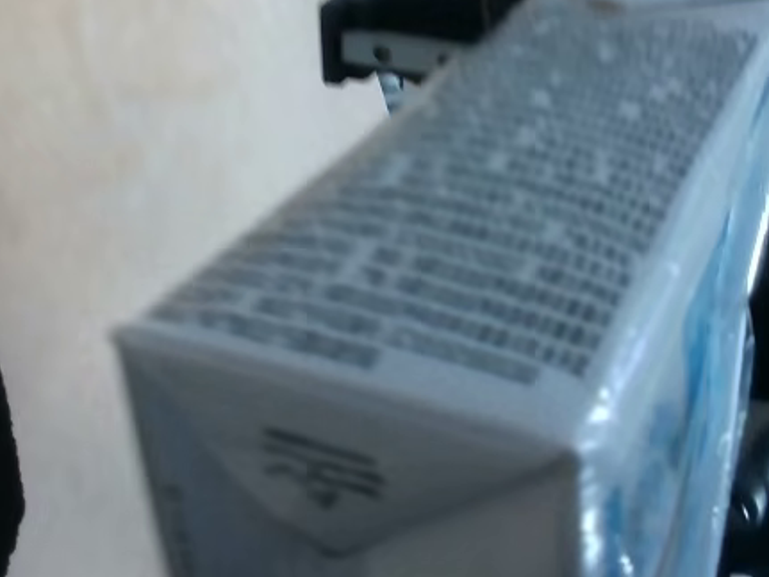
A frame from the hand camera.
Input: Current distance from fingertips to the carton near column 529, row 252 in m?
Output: Right now, the carton near column 529, row 252 is 0.037 metres from the gripper tips.
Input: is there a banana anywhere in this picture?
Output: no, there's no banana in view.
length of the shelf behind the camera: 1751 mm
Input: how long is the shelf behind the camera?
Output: the shelf behind the camera is 1751 mm long.
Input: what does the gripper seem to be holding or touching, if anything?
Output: maybe the printed box, hard to tell
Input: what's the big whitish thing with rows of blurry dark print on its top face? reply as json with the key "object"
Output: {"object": "box wrapped in shiny clear plastic"}
